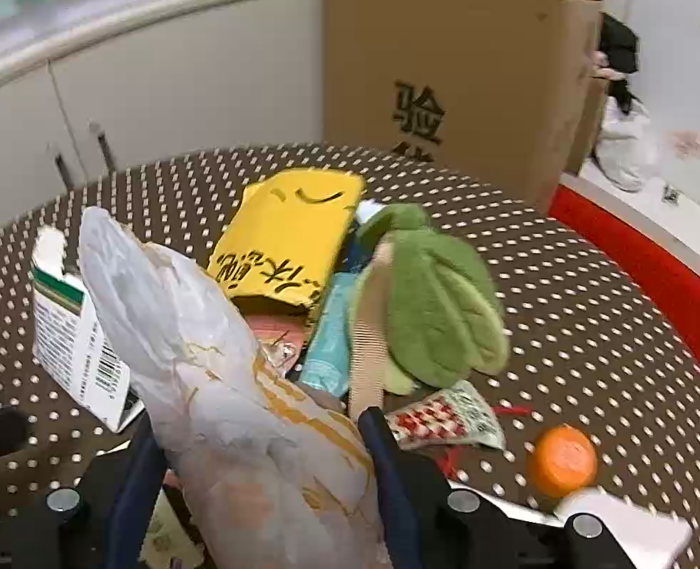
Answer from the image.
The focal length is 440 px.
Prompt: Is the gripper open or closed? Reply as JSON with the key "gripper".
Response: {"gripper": "open"}

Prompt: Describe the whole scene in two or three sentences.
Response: A round table with a brown, white-dotted cover holds a yellow packet, a green leaf-like plush item, an orange fruit, a torn carton and some wrappers. In front of them, a crumpled translucent plastic bag with orange-brown markings sits between the dark jaws of a gripper. Behind the table are pale cabinet doors and a large cardboard box with Chinese writing on it.

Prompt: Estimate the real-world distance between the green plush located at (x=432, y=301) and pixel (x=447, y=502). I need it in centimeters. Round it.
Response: Looks like 9 centimeters.

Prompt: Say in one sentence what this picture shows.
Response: A gripper holds a crumpled whitish plastic bag over a round table with a polka-dot cover and assorted small items on it.

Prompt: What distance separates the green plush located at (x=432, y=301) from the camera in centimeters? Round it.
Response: Maybe 16 centimeters.

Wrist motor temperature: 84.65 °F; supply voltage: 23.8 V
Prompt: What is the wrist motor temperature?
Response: 84.65 °F

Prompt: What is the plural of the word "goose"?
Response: Geese

